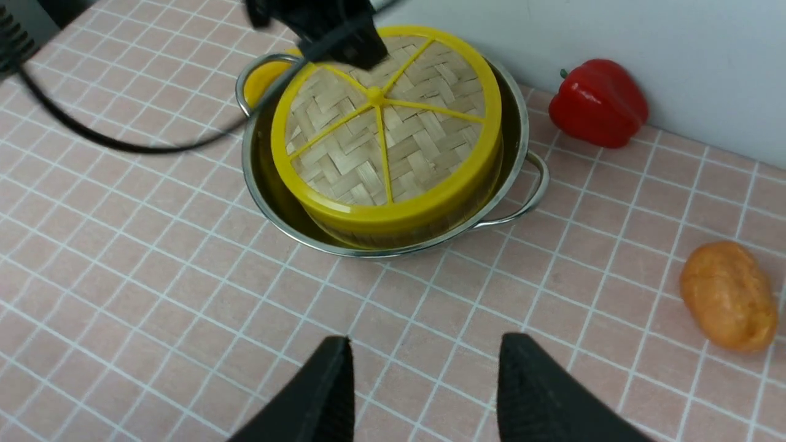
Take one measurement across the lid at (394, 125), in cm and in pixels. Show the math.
Physical size: about 21.9 cm
Opposite edges: (284, 182), (493, 75)
Apparent size = sqrt((493 - 284)^2 + (182 - 75)^2) = 235 px
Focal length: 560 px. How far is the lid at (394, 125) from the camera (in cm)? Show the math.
Distance = focal length * physical size / apparent size = 560 * 21.9 / 235 = 52.2 cm
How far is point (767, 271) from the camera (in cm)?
50.3
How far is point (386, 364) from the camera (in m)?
0.502
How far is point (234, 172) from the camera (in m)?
0.630
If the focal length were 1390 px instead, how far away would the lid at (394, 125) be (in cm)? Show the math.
Distance = focal length * physical size / apparent size = 1390 * 21.9 / 235 = 129.5 cm
